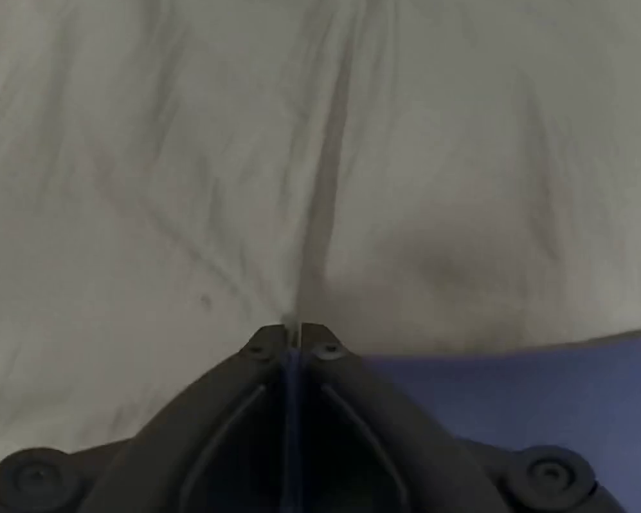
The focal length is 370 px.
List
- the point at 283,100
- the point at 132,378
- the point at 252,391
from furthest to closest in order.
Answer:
1. the point at 283,100
2. the point at 132,378
3. the point at 252,391

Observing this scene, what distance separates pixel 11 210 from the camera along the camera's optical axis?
127 mm

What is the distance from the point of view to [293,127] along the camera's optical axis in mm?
136

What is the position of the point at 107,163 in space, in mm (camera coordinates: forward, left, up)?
(132, 89, 36)

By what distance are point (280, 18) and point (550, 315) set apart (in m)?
0.18

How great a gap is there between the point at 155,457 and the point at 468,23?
21.1 centimetres

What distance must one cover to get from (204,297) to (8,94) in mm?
172

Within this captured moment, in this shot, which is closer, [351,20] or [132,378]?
[132,378]

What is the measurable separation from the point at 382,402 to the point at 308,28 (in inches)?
6.18

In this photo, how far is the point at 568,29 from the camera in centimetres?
15.6

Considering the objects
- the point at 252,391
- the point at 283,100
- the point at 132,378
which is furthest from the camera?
the point at 283,100

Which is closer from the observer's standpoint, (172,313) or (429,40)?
(172,313)

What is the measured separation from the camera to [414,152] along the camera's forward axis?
135 millimetres

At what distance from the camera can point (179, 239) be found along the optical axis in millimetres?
125

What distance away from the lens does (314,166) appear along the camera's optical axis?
13.2 cm

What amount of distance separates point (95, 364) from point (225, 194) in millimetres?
81

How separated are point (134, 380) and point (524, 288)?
0.14 metres

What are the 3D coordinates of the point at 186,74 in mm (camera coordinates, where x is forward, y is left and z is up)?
(142, 60, 80)

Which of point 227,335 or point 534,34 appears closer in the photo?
point 227,335

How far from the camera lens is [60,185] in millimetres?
130

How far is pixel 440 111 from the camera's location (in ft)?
0.46

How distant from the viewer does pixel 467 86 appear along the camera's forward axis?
14.3 centimetres

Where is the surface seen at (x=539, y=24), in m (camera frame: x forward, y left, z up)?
(0.156, -0.130, 0.123)
